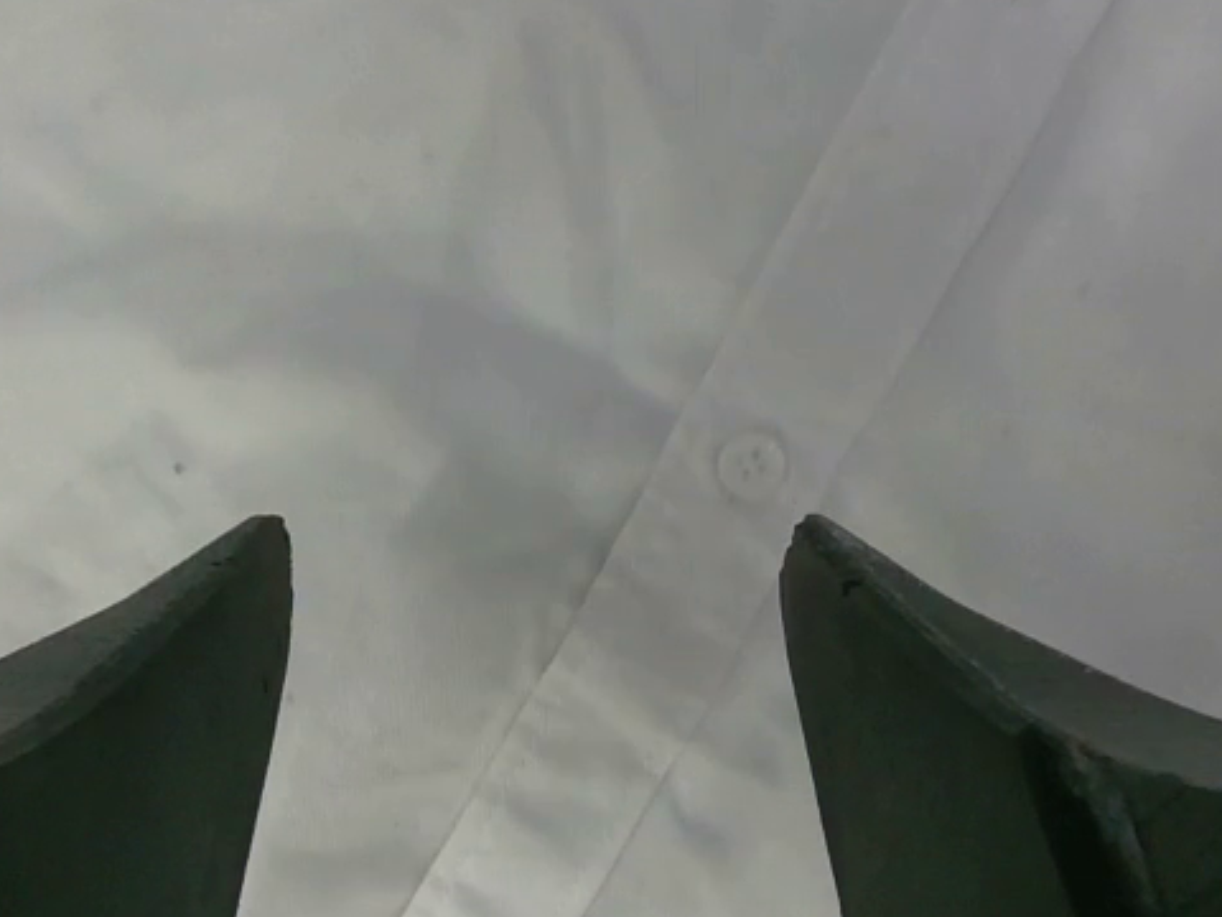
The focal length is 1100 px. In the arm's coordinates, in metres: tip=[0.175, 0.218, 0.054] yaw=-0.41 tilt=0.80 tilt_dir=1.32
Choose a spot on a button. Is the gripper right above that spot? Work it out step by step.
Button: pixel (749, 462)
Where the gripper would land: (576, 486)
Offset right in the picture ≈ 0.029 m
Offset up in the picture ≈ 0.005 m
Picture right, in the arm's axes = (cos(yaw), sin(yaw)) = (cos(-0.41), sin(-0.41)) = (0.917, -0.399)
Picture up, in the arm's axes = (-sin(yaw), cos(yaw)) = (0.399, 0.917)
Move = offset right · picture right + offset up · picture up = 0.029 · (0.917, -0.399) + 0.005 · (0.399, 0.917) = (0.029, -0.007) m
New position = tip + move = (0.175, 0.218) + (0.029, -0.007) = (0.204, 0.211) m
Distance to move = √(0.029² + (-0.007)²) = 0.030 m
Lined up (within 0.02 m)? 0.030 ≥ 0.02, so no
